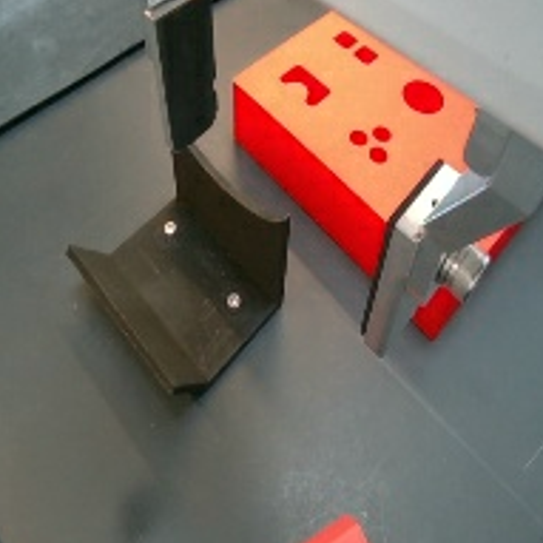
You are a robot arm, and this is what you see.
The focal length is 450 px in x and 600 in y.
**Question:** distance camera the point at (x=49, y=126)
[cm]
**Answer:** It's about 42.8cm away.

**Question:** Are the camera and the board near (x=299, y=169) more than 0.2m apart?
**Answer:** Yes

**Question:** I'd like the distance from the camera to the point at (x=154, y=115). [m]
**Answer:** Looks like 0.442m.

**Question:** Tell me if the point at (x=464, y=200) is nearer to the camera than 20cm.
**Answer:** Yes

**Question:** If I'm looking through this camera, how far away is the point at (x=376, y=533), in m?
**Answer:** About 0.269m from the camera.

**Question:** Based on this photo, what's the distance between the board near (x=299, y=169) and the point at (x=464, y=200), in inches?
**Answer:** I'd say 10.9in.

